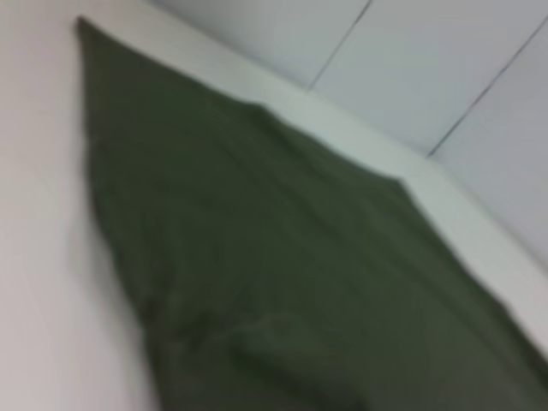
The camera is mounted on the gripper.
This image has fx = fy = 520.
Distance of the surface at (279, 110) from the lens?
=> Close to 743 mm.
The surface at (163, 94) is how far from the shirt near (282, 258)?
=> Looks like 226 mm.
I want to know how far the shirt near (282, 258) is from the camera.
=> That's 399 mm.
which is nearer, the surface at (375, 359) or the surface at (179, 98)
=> Going with the surface at (375, 359).
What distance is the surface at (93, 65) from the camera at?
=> The camera is 481 mm from the surface at (93, 65).
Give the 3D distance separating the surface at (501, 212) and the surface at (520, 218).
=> Close to 40 mm.
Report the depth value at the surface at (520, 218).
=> 1002 mm from the camera.
